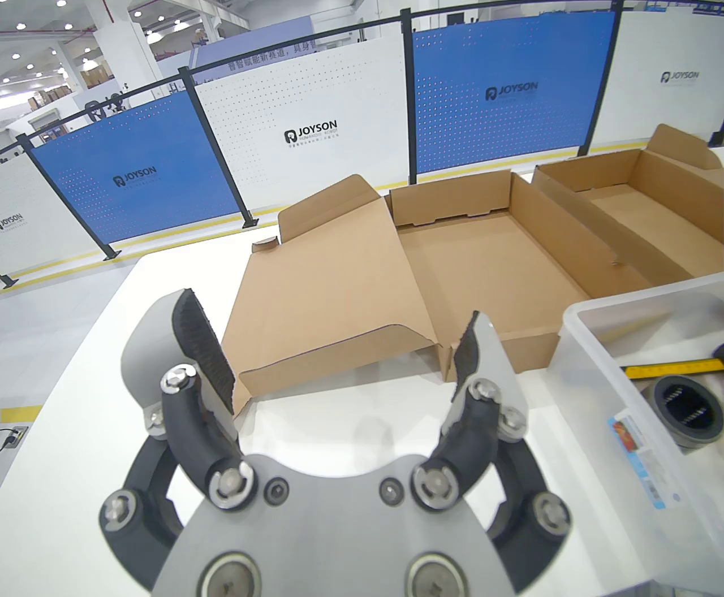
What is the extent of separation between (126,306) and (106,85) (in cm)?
307.7

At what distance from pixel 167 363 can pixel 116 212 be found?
3.102 metres

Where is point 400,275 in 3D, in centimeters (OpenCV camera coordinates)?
(6.8, -3.0, 31.9)

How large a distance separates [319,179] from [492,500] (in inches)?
93.86

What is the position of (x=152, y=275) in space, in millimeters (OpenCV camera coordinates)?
(-394, -55, 550)

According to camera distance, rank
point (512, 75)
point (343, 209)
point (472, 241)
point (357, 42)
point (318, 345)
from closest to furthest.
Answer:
point (318, 345) → point (472, 241) → point (343, 209) → point (357, 42) → point (512, 75)

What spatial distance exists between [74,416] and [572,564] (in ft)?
1.822

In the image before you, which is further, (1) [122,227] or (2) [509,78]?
(1) [122,227]

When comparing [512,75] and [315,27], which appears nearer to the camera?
[512,75]

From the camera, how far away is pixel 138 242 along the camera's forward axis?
8.487 feet

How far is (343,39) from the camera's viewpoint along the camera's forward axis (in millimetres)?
1654

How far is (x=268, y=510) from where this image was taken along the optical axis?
55mm

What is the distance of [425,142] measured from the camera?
2086mm

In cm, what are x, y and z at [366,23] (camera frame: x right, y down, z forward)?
(15.4, -176.2, 160.7)

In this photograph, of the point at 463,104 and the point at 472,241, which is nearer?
the point at 472,241

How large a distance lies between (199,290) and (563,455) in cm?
53.6

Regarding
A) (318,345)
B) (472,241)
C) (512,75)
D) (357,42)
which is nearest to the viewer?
(318,345)

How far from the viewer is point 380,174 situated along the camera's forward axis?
225.0 centimetres

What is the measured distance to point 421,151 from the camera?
2.132 m

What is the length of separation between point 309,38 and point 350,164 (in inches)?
32.69

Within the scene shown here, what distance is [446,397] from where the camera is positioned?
0.274 meters

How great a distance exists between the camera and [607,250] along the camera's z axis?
28.7 centimetres

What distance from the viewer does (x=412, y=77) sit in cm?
179.0
